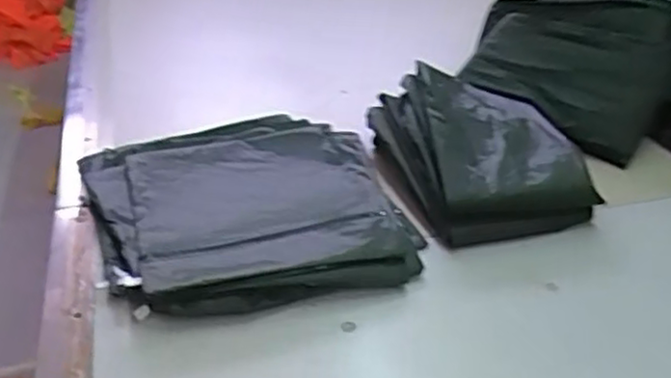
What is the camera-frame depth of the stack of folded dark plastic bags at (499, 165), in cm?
92.8
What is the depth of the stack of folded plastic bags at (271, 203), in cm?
84.0
